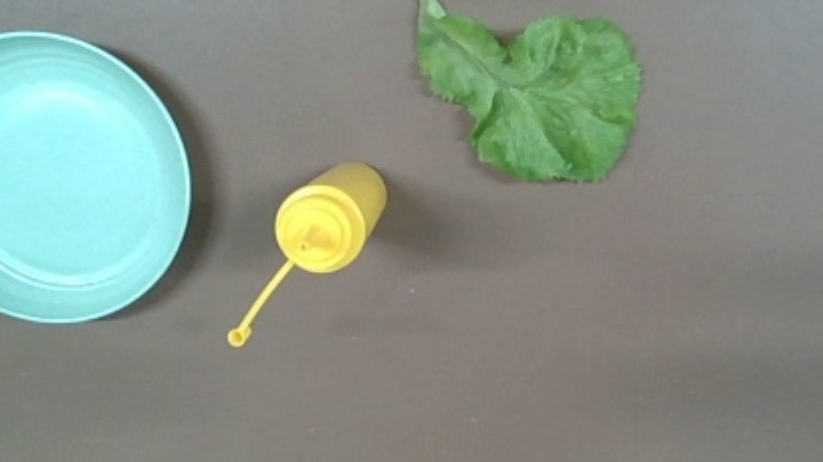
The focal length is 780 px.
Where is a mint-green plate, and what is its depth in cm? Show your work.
Location: (41, 164)
Opposite edges: (42, 33), (42, 321)
Apparent size = 321 - 33 = 288 px
True size ~ 19.8 cm
Distance = focal length * true size / apparent size = 780 * 19.8 / 288 = 53.6 cm
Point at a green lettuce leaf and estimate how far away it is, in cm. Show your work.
Location: (547, 99)
Opposite edges: (430, 79), (633, 110)
Apparent size = sqrt((633 - 430)**2 + (110 - 79)**2) = 205 px
True size ~ 14.0 cm
Distance = focal length * true size / apparent size = 780 * 14.0 / 205 = 53.3 cm
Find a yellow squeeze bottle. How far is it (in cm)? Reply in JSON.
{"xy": [329, 216], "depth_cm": 40.1}
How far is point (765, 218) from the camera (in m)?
0.55
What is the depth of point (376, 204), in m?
0.49
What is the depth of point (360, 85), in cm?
53.6
